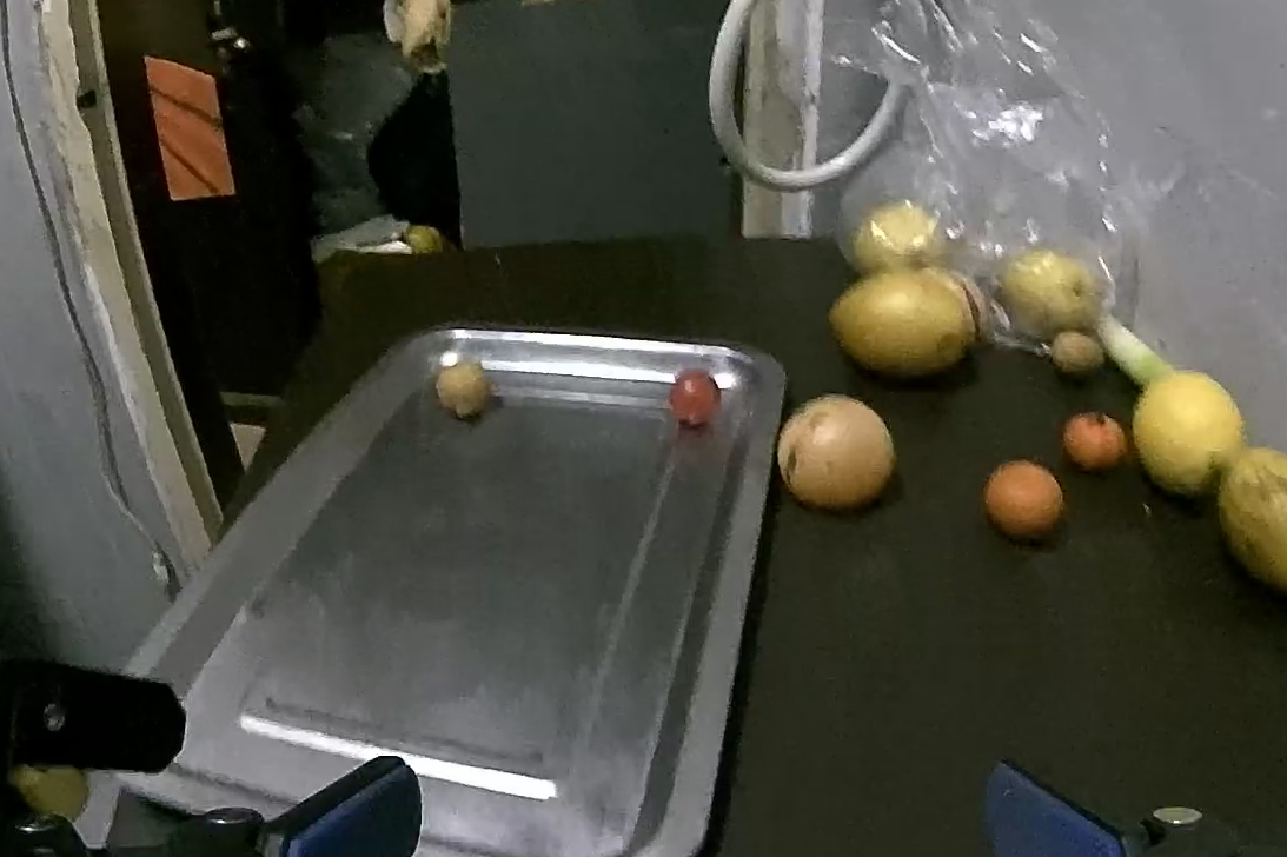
depth check: the white hose at [789, 84] vs the steel tray at [506, 837], which is farther
Options: the white hose | the steel tray
the white hose
What's the actual width across the round tan fruit at [836, 452]?
Options: 0.048 metres | 0.245 metres | 0.142 metres | 0.083 metres
0.048 metres
Tell which is farther away: the round tan fruit at [836, 452] or the small red fruit at [695, 396].
Options: the small red fruit | the round tan fruit
the small red fruit
Would you say the table at [989, 684] or the small brown fruit at [462, 387] is farther from the camera?
Options: the small brown fruit | the table
the small brown fruit
